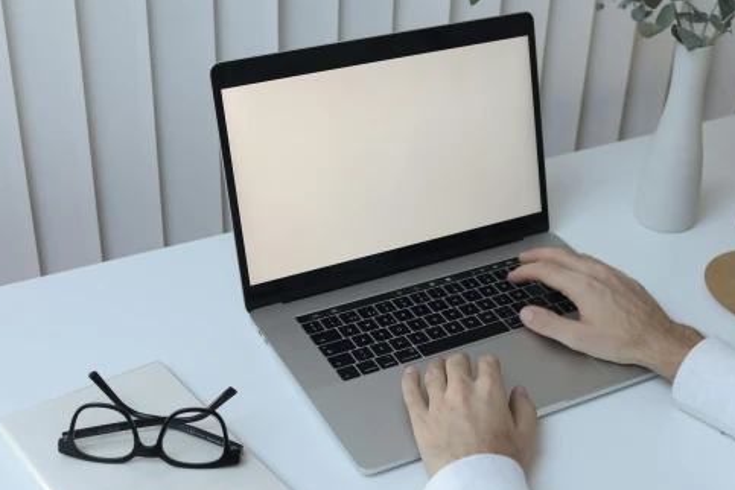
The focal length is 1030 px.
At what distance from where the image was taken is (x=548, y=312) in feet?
3.28

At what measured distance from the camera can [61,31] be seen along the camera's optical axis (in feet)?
4.06

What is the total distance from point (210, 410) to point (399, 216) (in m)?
0.32

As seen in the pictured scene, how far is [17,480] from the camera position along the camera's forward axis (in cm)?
84

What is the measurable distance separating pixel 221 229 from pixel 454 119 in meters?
0.53

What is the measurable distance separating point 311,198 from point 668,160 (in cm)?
42

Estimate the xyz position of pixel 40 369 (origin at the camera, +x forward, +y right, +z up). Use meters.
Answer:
(0.95, -0.30, -0.11)

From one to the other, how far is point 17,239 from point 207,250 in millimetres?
364

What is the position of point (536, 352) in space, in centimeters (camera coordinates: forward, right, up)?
(99, 16, -10)

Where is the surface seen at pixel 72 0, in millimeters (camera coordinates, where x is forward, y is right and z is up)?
(1222, -345, 286)

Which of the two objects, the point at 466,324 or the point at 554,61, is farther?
the point at 554,61

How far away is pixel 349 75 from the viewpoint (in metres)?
1.02

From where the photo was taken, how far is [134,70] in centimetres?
132

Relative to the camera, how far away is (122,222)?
1434 mm

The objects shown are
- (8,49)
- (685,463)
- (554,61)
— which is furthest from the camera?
(554,61)

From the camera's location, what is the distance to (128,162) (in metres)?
1.38

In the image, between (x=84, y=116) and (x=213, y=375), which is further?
(x=84, y=116)

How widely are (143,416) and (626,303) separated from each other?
458 millimetres

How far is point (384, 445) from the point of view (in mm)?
872

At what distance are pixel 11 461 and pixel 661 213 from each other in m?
0.75

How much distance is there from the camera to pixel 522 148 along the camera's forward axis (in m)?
1.14

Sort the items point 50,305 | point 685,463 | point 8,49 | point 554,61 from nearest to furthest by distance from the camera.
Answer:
point 685,463, point 50,305, point 8,49, point 554,61

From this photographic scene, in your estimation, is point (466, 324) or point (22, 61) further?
point (22, 61)
